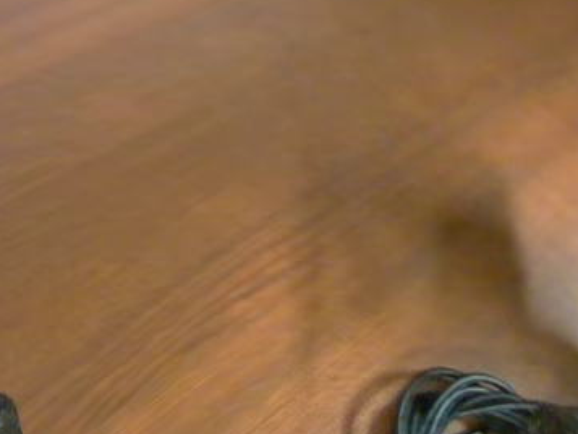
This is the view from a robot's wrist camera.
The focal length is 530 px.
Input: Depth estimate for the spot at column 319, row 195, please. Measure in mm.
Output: Roughly 423 millimetres.
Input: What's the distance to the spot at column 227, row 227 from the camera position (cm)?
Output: 39.3 centimetres or so.
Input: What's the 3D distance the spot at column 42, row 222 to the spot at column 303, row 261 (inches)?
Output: Around 7.5 inches.
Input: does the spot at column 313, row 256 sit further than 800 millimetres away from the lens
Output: no
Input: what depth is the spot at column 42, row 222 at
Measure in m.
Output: The camera is 0.373 metres from the spot at column 42, row 222.
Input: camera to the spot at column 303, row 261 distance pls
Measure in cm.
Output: 38.8 centimetres from the camera.
